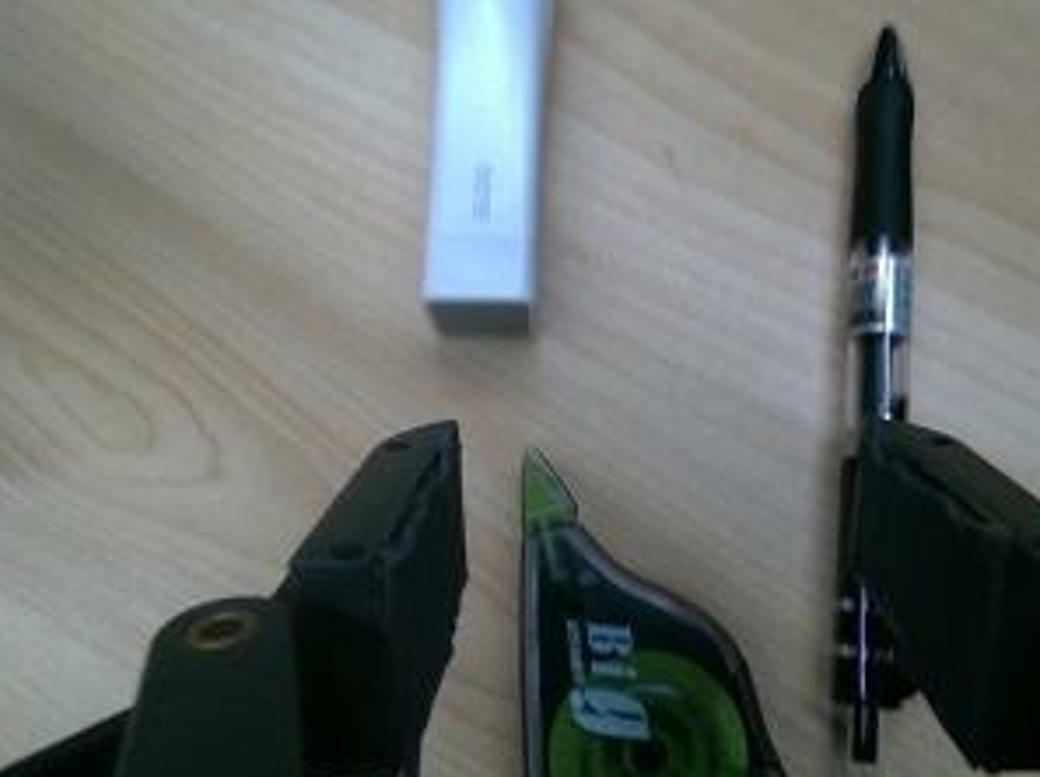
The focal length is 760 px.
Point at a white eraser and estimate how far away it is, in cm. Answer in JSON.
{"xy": [484, 159], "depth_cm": 13.6}
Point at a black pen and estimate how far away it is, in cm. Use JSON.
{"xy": [877, 225], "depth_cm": 15.0}
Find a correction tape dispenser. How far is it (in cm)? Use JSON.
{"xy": [639, 719], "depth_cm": 11.6}
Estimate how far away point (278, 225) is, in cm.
15.3
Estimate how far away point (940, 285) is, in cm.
15.7
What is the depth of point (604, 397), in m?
0.147
